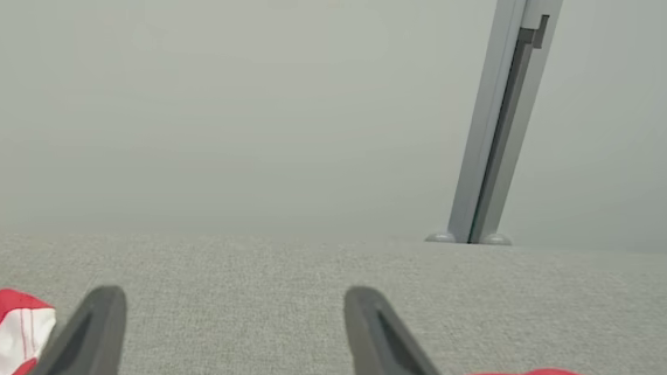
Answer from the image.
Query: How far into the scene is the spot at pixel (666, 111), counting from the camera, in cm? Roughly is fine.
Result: 72 centimeters
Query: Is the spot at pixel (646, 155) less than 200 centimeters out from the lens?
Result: Yes
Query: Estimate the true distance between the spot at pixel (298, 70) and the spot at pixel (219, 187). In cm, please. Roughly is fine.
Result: 17 centimeters
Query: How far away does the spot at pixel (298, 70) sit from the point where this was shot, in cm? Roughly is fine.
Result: 67 centimeters
